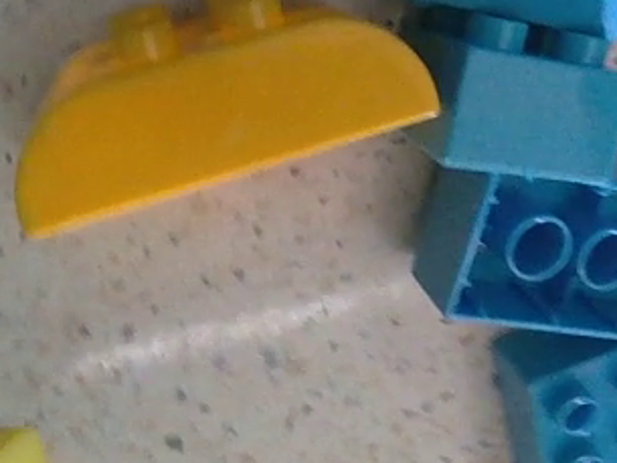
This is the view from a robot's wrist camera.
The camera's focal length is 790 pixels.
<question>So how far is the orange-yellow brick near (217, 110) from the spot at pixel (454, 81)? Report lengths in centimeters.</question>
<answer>I'd say 3.7 cm.</answer>
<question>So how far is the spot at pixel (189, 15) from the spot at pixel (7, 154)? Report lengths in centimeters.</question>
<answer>I'd say 4.0 cm.</answer>
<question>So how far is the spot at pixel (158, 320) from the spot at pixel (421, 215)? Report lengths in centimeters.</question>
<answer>I'd say 5.7 cm.</answer>
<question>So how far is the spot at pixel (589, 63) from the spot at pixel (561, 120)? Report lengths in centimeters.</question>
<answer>I'd say 1.0 cm.</answer>
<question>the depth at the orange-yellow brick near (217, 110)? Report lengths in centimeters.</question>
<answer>I'd say 11.0 cm.</answer>
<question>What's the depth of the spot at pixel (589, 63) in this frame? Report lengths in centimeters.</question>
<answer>Depth: 12.4 cm.</answer>
